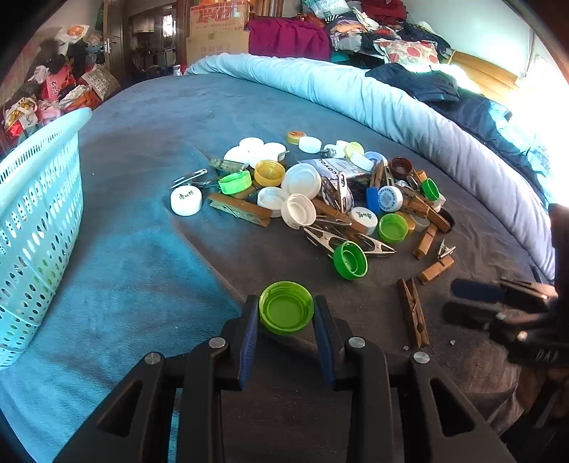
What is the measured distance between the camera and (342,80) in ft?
1.327

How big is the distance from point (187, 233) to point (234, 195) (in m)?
0.056

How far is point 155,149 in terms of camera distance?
0.264 m

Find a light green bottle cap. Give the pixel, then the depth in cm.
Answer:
(286, 307), 11.9 cm

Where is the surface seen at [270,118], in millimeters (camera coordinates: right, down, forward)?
(-28, -238, 366)

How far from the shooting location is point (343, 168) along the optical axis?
24.2cm

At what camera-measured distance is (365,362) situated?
0.064m

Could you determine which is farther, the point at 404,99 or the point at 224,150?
the point at 404,99

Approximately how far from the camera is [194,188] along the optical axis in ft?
0.622

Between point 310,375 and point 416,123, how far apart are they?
461 millimetres

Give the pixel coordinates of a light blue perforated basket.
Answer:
(39, 198)

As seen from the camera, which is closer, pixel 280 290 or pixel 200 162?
pixel 280 290

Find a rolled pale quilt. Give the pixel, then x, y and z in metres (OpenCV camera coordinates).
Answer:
(355, 93), at (0.163, -0.345, 0.392)

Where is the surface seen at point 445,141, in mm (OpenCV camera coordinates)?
(313, -200, 302)

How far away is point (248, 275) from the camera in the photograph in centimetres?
15.4

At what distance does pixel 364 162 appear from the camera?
25.7cm

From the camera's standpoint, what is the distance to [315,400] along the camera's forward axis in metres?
0.103

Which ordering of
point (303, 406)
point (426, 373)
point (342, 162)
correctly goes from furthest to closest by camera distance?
point (342, 162), point (303, 406), point (426, 373)

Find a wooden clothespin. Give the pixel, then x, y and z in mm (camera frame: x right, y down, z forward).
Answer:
(412, 311), at (103, 54, 147)

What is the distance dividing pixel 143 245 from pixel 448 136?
0.506 m

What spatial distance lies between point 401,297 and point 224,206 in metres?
0.175
